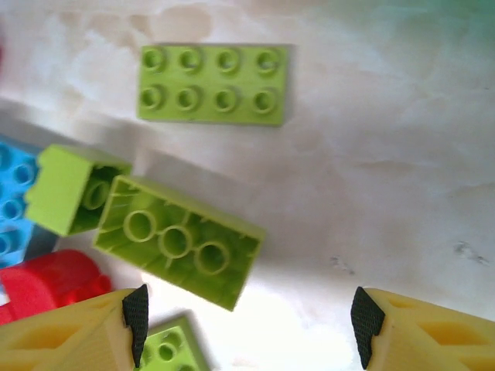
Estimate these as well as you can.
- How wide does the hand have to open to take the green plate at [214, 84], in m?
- About 0.033 m, judging by the image.
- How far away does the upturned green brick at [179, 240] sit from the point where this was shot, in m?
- Approximately 0.125 m.
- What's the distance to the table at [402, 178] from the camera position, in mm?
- The depth is 129 mm.
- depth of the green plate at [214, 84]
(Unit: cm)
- It's about 12.7 cm away.
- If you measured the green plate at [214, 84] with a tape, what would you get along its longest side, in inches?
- Around 2.6 in long.
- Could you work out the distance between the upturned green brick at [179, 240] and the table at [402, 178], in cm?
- 9.8 cm
